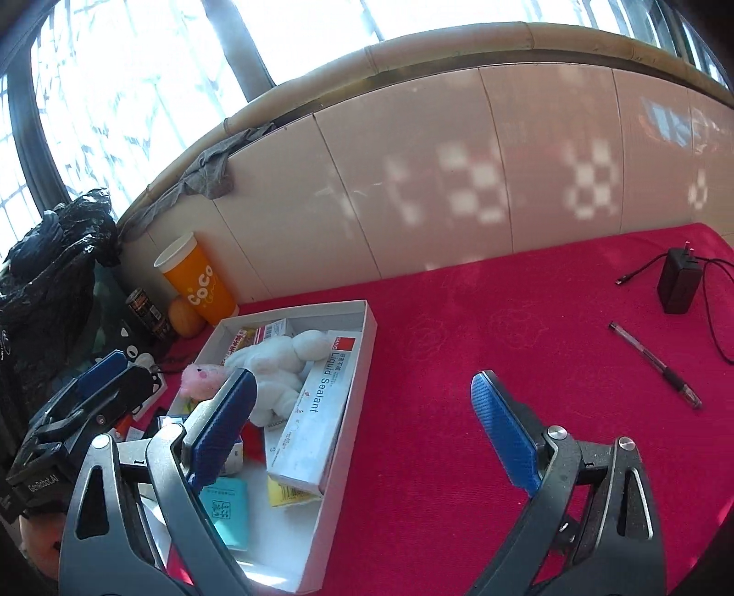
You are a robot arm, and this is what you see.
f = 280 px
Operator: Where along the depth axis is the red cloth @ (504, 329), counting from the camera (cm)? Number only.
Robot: 27.0
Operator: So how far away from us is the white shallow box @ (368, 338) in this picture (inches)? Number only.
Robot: 11.8
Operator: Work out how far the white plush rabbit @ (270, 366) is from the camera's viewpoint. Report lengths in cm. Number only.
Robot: 24.1
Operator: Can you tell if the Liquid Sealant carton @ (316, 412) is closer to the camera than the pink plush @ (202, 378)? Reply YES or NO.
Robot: YES.
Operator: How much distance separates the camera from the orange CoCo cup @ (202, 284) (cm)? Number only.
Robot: 40.5
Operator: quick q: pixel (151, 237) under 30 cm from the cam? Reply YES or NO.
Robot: NO.
